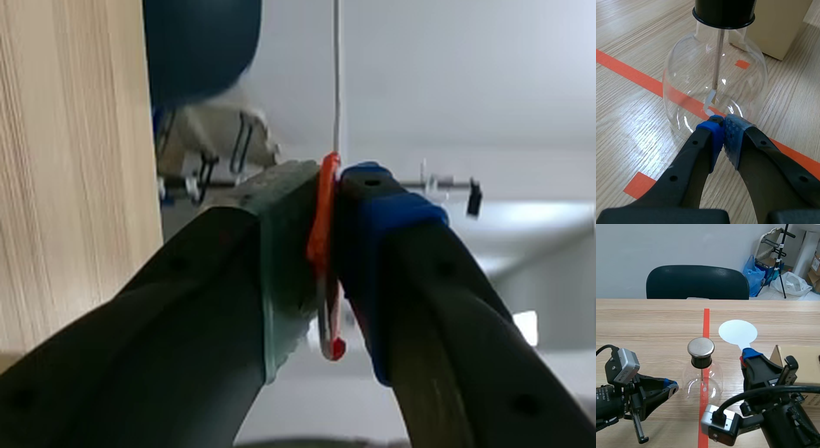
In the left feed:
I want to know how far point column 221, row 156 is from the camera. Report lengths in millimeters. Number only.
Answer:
2436
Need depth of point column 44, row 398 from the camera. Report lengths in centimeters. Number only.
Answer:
6.9
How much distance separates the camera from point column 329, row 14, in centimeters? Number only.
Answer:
162.8
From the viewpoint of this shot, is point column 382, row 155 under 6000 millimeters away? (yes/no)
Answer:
yes
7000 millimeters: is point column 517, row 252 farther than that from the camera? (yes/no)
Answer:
no
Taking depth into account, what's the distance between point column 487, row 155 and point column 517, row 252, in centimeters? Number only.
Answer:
47.4
